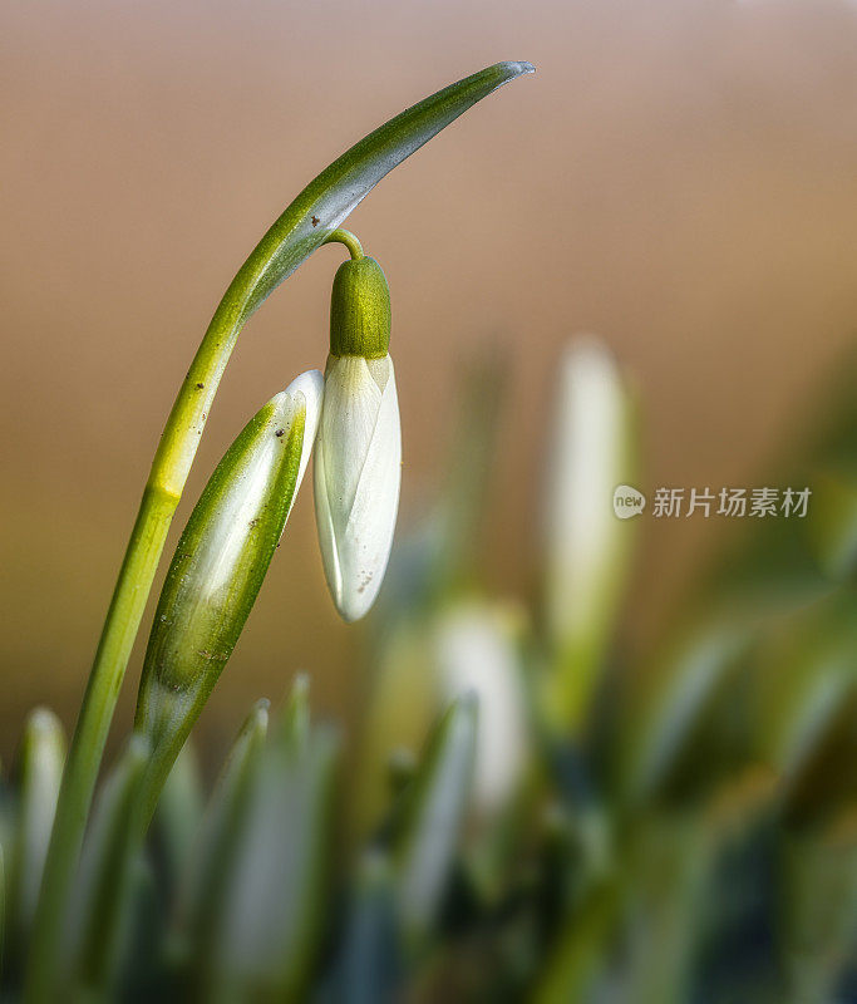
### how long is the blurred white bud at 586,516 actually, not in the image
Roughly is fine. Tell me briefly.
3 centimeters or so.

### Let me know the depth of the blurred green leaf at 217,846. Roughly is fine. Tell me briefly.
Around 13 centimeters.

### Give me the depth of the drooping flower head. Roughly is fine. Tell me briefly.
About 12 centimeters.

